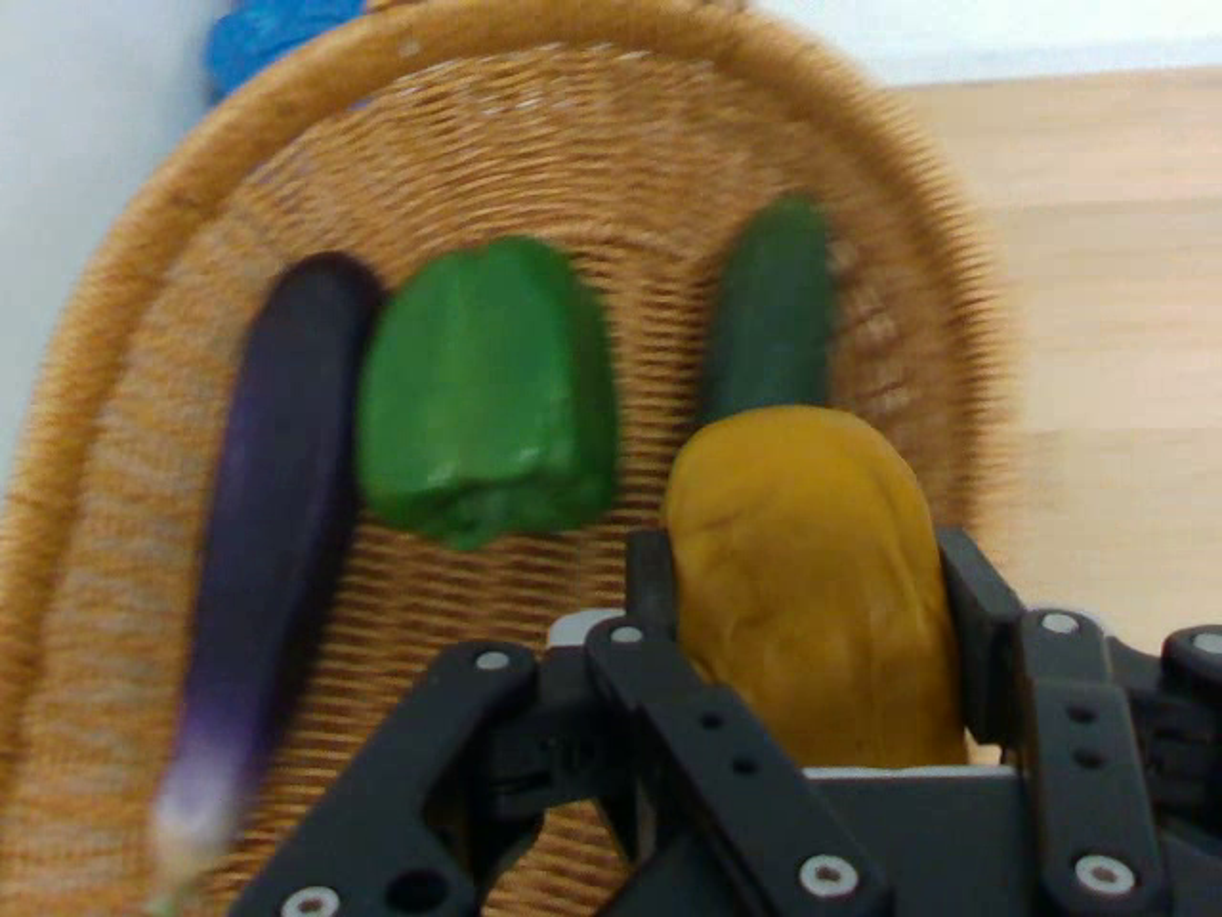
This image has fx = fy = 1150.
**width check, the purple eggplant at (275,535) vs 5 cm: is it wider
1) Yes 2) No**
2)

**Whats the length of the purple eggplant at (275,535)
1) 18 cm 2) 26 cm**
1)

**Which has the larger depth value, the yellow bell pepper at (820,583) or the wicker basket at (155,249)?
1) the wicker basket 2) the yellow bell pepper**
1)

